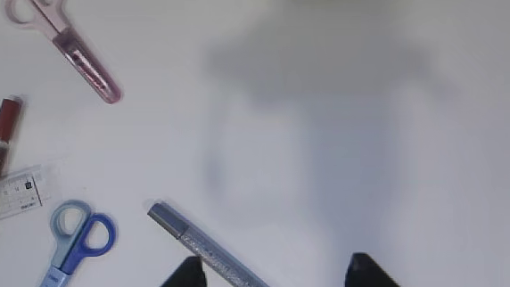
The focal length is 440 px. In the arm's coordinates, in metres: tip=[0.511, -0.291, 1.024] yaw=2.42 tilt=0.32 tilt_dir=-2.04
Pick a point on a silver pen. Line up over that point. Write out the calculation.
Silver pen: pixel (183, 230)
Going straight down, the gripper lands at: (290, 175)
Offset right in the image: about -0.085 m
Offset up in the image: about -0.044 m
Image right, in the arm's axes = (cos(yaw), sin(yaw)) = (cos(2.42), sin(2.42)) = (-0.751, 0.661)
Image up, in the arm's axes = (-sin(yaw), cos(yaw)) = (-0.661, -0.751)
Move = offset right * image right + offset up * image up = -0.085 * (-0.751, 0.661) + (-0.044) * (-0.661, -0.751) = (0.093, -0.023) m
New position = tip + move = (0.511, -0.291) + (0.093, -0.023) = (0.604, -0.314) m
Length of the move = sqrt(0.093^2 + (-0.023)^2) = 0.096 m
Lined up before moving (within 0.02 m)? 0.096 >= 0.02, so no
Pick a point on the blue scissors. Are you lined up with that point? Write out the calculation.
Blue scissors: pixel (72, 250)
Going straight down, the gripper lands at: (290, 175)
Offset right in the image: about -0.177 m
Offset up in the image: about -0.062 m
Image right, in the arm's axes = (cos(yaw), sin(yaw)) = (cos(2.42), sin(2.42)) = (-0.751, 0.661)
Image up, in the arm's axes = (-sin(yaw), cos(yaw)) = (-0.661, -0.751)
Move = offset right * image right + offset up * image up = -0.177 * (-0.751, 0.661) + (-0.062) * (-0.661, -0.751) = (0.174, -0.070) m
New position = tip + move = (0.511, -0.291) + (0.174, -0.070) = (0.685, -0.361) m
Length of the move = sqrt(0.174^2 + (-0.070)^2) = 0.188 m
Lined up (within 0.02 m)? 0.188 >= 0.02, so no
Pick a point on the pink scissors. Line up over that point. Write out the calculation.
Pink scissors: pixel (48, 19)
Going straight down, the gripper lands at: (290, 175)
Offset right in the image: about -0.196 m
Offset up in the image: about 0.123 m
Image right, in the arm's axes = (cos(yaw), sin(yaw)) = (cos(2.42), sin(2.42)) = (-0.751, 0.661)
Image up, in the arm's axes = (-sin(yaw), cos(yaw)) = (-0.661, -0.751)
Move = offset right * image right + offset up * image up = -0.196 * (-0.751, 0.661) + 0.123 * (-0.661, -0.751) = (0.066, -0.222) m
New position = tip + move = (0.511, -0.291) + (0.066, -0.222) = (0.577, -0.513) m
Length of the move = sqrt(0.066^2 + (-0.222)^2) = 0.232 m
Lined up before moving (within 0.02 m)? 0.232 >= 0.02, so no
